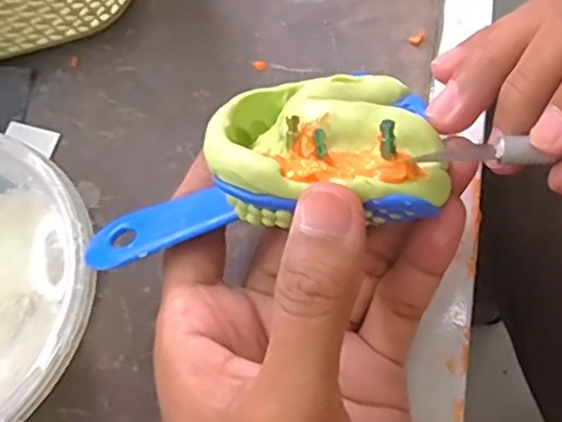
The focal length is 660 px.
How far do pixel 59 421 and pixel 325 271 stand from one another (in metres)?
0.131

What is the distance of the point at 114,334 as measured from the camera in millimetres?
249

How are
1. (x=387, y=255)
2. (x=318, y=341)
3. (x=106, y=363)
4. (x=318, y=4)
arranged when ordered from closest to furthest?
(x=318, y=341)
(x=387, y=255)
(x=106, y=363)
(x=318, y=4)

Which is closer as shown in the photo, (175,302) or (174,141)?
(175,302)

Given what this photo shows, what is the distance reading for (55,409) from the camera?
245 mm

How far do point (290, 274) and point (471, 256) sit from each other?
0.309ft

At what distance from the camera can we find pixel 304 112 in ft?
0.602

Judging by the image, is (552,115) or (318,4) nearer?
(552,115)

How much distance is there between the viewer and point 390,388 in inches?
7.84

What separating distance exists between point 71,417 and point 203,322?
79 millimetres

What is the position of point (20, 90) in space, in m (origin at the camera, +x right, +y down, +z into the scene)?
(-0.100, -0.048, 0.287)

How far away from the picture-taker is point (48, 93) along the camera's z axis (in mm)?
286

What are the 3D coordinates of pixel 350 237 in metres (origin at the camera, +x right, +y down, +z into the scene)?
(0.018, 0.006, 0.162)

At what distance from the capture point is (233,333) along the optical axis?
0.195m

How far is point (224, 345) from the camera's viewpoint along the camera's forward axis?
191 millimetres

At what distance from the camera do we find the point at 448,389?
0.219 metres

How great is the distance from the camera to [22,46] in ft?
0.918

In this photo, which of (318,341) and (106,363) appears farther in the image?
(106,363)

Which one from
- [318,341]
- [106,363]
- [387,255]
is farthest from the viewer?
[106,363]

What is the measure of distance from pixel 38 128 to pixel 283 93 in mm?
115

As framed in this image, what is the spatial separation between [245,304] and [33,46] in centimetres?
14.6

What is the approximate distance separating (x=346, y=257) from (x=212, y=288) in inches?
2.23

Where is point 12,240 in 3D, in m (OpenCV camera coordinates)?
(-0.087, 0.009, 0.245)
